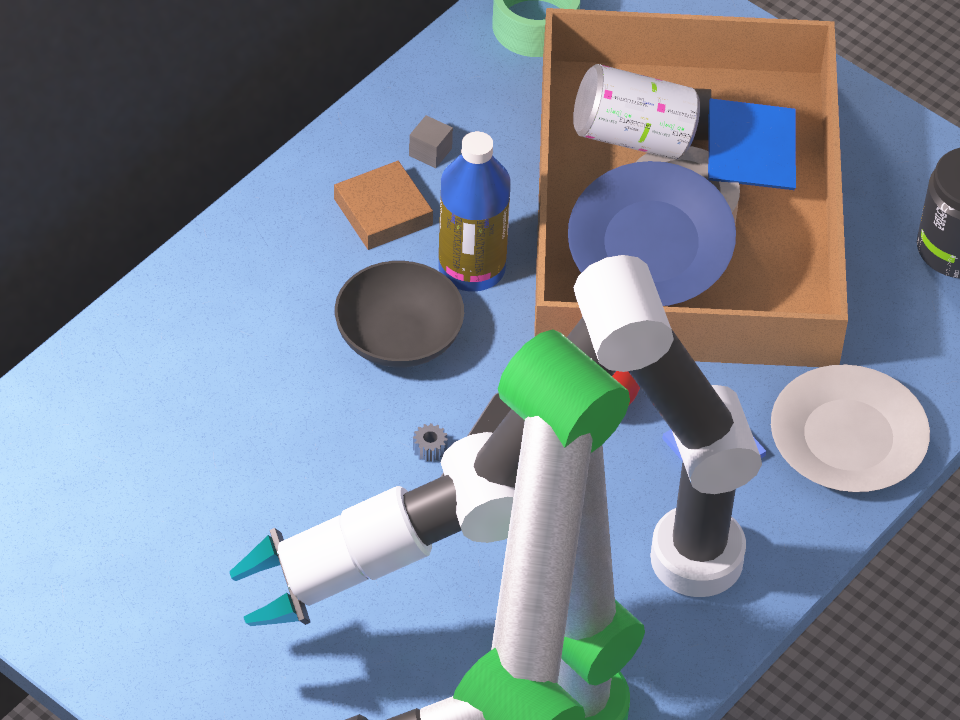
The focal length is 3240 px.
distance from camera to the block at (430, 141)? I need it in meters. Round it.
3.3
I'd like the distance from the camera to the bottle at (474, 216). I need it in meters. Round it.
3.1
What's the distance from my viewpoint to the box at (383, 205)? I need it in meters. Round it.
3.3
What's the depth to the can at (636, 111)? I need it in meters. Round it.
3.2
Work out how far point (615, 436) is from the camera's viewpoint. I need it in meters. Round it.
3.1
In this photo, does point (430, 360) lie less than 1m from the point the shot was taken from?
nope
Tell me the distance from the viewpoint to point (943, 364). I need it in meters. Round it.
3.2
